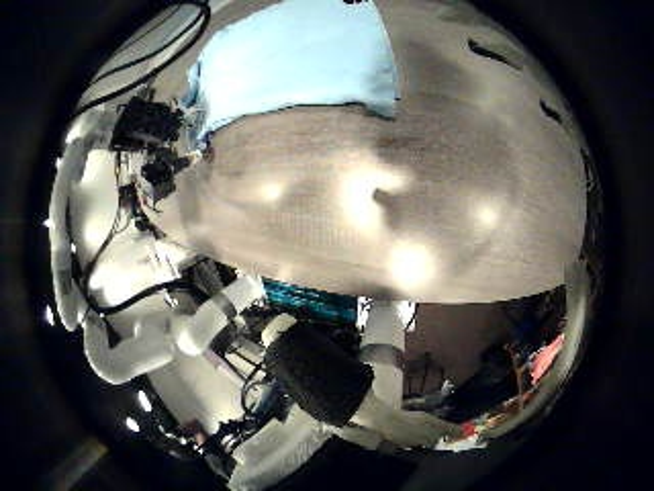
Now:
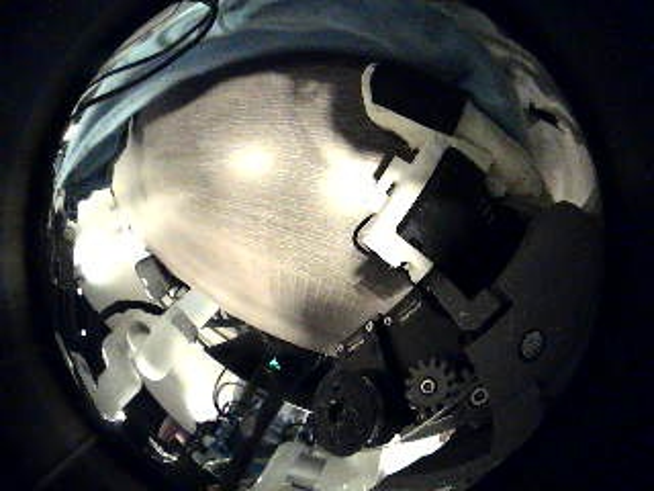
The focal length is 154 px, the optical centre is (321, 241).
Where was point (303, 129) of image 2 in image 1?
[312, 157]
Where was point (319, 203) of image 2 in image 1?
[321, 182]
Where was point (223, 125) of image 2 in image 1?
[279, 158]
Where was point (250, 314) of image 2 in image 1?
[287, 269]
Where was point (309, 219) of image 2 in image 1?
[318, 190]
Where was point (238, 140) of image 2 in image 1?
[286, 163]
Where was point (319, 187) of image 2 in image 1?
[320, 176]
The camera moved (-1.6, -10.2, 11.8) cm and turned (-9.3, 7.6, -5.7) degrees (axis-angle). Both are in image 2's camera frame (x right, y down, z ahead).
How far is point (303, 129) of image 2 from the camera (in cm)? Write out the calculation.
Same point in image 1: (312, 157)
Lens distortion: too large to triangulate
Depth ≈ 6.8 cm
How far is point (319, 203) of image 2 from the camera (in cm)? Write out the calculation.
Same point in image 1: (321, 182)
Lens distortion: small
With the camera's turn undone = (321, 182) rotated by (9.3, -7.6, 5.7) degrees = (307, 150)
Parallax in y = 150 − 203 = -53 px
Pixels from centre = 150 − 241 = -91 px
Depth = (focal length × move down − pixels from centre × move ahead) / parallax = (154 × (-10.2) − (-91) × 11.8) / (-53) = (-1570.8 − (-1073.8)) / (-53) = -497 / (-53) = 9.4 cm
